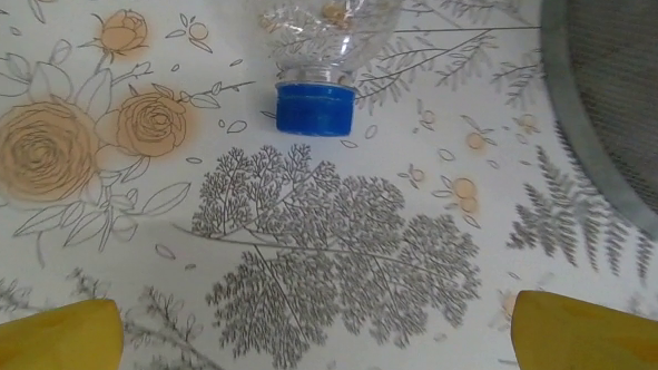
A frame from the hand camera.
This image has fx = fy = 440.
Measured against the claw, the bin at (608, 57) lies right.
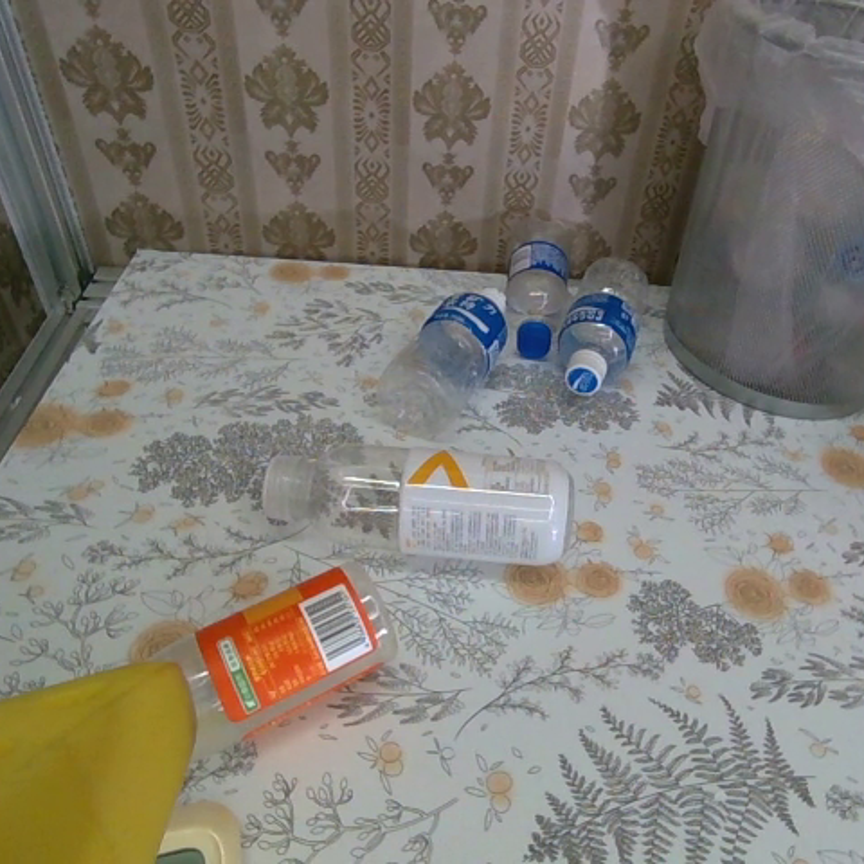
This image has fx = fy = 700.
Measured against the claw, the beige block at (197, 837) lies left.
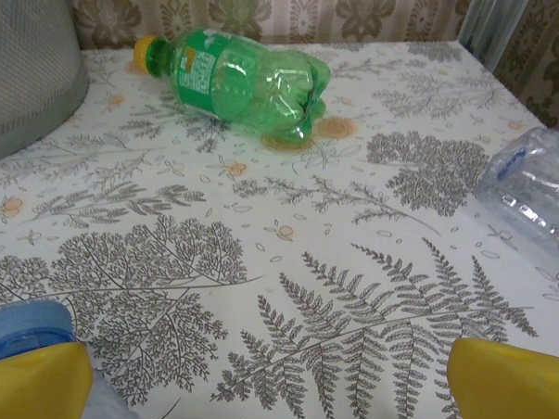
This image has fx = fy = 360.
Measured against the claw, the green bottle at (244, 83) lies left.
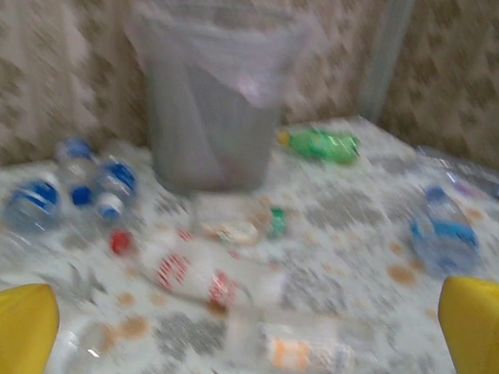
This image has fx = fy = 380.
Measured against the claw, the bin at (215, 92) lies left.
